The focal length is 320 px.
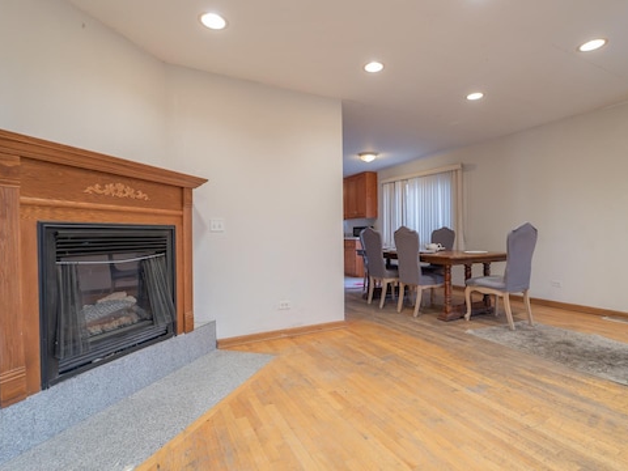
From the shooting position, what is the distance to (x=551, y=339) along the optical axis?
2.89 meters

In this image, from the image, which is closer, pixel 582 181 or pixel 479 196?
pixel 582 181

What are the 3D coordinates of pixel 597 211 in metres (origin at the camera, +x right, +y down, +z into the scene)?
(3.45, -0.29, 3.74)

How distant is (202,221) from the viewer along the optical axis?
2849mm

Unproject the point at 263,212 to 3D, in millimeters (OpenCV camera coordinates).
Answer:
(-462, -215, 3086)

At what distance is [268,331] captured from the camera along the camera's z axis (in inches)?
122

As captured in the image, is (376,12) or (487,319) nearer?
(376,12)

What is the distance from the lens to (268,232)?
311 centimetres

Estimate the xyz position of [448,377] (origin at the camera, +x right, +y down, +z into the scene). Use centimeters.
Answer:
(94, 99, 220)

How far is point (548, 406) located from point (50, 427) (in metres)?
2.61

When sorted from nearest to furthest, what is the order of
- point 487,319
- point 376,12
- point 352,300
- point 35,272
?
point 35,272 < point 376,12 < point 487,319 < point 352,300

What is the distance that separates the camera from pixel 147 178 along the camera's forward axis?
2.16m

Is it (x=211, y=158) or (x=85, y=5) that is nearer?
(x=85, y=5)

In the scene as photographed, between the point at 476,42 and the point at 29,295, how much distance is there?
313 cm

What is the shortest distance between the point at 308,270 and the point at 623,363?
2.65 meters

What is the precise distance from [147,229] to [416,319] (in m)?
2.93

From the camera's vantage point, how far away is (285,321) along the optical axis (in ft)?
10.5

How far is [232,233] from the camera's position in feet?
9.72

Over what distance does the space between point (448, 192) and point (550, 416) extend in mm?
4452

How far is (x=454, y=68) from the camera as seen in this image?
2.73 metres

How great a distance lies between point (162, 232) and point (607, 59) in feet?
12.4

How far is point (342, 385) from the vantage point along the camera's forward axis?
7.04 feet

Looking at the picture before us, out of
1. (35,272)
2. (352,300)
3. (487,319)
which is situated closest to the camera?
(35,272)
